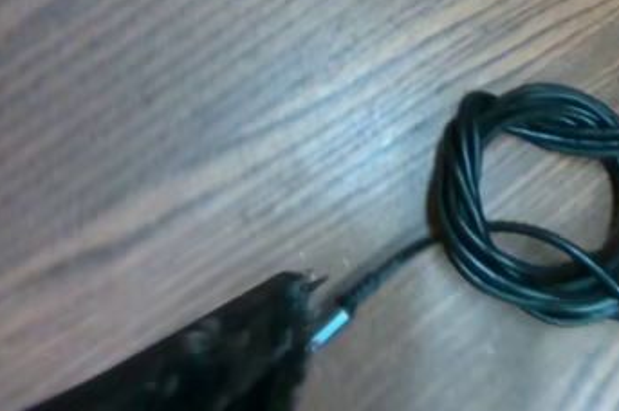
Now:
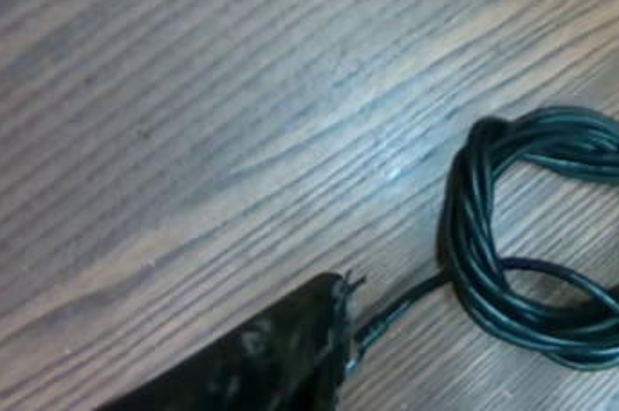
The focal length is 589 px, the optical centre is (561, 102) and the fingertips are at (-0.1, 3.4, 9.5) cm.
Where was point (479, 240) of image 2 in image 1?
[468, 203]
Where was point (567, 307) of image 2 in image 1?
[549, 266]
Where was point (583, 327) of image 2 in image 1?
[564, 283]
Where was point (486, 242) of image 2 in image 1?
[475, 206]
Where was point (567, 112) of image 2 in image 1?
[550, 89]
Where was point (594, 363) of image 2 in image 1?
[573, 319]
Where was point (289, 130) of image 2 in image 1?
[287, 99]
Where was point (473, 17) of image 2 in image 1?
out of view
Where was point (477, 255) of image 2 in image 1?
[466, 217]
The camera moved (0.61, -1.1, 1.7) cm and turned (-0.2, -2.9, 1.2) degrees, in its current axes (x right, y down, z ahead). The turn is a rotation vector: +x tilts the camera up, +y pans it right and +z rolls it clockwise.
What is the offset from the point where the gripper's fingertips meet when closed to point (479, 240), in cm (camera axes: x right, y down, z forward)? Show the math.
Match in image 1: (468, 203)
Lens distortion: small
With the camera's turn undone = (468, 203) rotated by (0.2, 2.9, -1.2) degrees = (500, 202)
Parallax in y = 202 - 240 = -38 px
Pixels from centre = 202 - 102 = 100 px
Depth = (focal length × move down - pixels from centre × move ahead) / parallax = (589 × (-1.1) - 100 × 1.7) / (-38) = (-647.9 - 170) / (-38) = -817.9 / (-38) = 21.5 cm
Right of the camera = (x - centre x) × depth / focal length = (479 - 561) × 21.5 / 589 = -3.0 cm
Down from the camera = (y - centre y) × depth / focal length = (240 - 102) × 21.5 / 589 = 5.0 cm
From the fingertips = (right, down, depth) - fingertips = (-3.0, 5.0, 21.5) - (-0.1, 3.4, 9.5) = (-2.9, 1.6, 12.0) cm
Would the fingertips close on that exact spot? no
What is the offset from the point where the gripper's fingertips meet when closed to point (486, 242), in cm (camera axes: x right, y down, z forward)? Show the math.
Match in image 1: (475, 206)
Lens distortion: small
With the camera's turn undone = (475, 206) rotated by (0.2, 2.9, -1.2) degrees = (507, 205)
Parallax in y = 205 - 242 = -37 px
Pixels from centre = 205 - 102 = 103 px
Depth = (focal length × move down - pixels from centre × move ahead) / parallax = (589 × (-1.1) - 103 × 1.7) / (-37) = (-647.9 - 175.1) / (-37) = -823 / (-37) = 22.2 cm
Right of the camera = (x - centre x) × depth / focal length = (486 - 561) × 22.2 / 589 = -2.8 cm
Down from the camera = (y - centre y) × depth / focal length = (242 - 102) × 22.2 / 589 = 5.3 cm
From the fingertips = (right, down, depth) - fingertips = (-2.8, 5.3, 22.2) - (-0.1, 3.4, 9.5) = (-2.7, 1.9, 12.7) cm
Would the fingertips close on that exact spot? no
